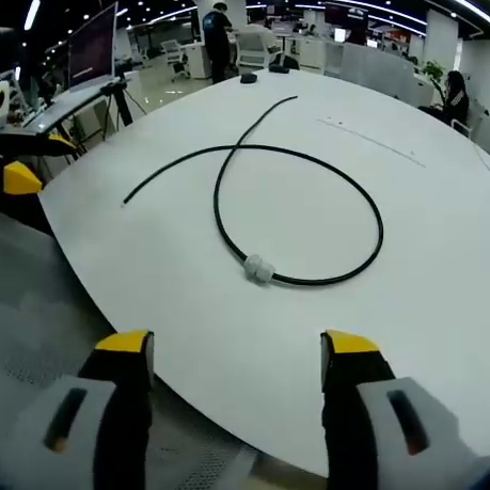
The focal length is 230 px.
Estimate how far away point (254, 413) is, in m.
0.154
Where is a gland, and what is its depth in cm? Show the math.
Position in the image: (258, 267)
Endpoints: (244, 260), (272, 281)
Apparent size = √((272 − 244)² + (281 − 260)²) = 35 px
Actual size ≈ 3.6 cm
Distance from the camera = focal length × actual size ÷ apparent size = 230 × 3.6 ÷ 35 = 23.7 cm
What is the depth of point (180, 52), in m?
3.119
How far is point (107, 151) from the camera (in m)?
0.461
